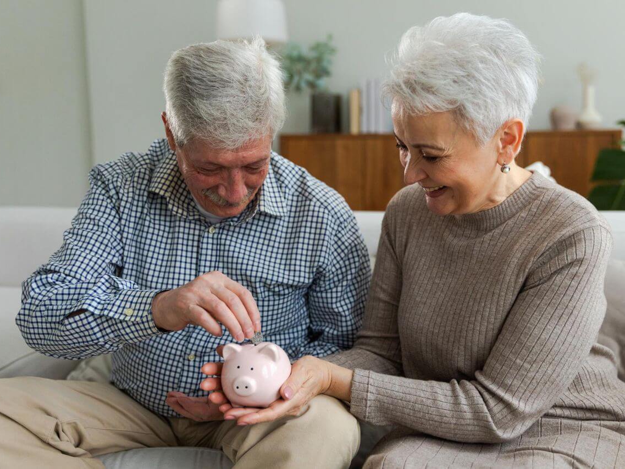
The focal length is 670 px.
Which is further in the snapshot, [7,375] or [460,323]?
[7,375]

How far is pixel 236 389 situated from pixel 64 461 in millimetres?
409

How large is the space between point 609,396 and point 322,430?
0.57 meters

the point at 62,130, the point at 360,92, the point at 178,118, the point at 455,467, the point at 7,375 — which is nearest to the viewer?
the point at 455,467

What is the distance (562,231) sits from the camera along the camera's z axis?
1178mm

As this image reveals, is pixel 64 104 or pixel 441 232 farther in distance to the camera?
pixel 64 104

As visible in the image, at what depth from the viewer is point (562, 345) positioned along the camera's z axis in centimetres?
114

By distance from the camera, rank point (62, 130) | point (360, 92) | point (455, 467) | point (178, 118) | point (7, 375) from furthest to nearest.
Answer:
point (62, 130) > point (360, 92) > point (7, 375) > point (178, 118) > point (455, 467)

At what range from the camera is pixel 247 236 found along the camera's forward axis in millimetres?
1508

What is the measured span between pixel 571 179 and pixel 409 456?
3.11 metres

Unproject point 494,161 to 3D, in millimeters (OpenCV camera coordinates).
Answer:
(335, -135, 1232)

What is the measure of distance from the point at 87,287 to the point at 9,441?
31 cm

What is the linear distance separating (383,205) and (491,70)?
297 cm

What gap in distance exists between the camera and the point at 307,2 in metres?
4.44

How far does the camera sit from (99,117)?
488 cm

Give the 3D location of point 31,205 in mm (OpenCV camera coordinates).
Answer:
(-2127, -220, 5126)

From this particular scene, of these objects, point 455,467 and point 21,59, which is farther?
point 21,59

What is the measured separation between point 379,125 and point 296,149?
53cm

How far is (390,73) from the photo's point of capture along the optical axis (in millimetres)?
1229

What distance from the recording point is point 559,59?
4.16 metres

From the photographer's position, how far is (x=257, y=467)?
115cm

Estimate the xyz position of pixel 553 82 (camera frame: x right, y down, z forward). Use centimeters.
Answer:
(151, -96, 419)

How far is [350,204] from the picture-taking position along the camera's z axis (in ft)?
13.8
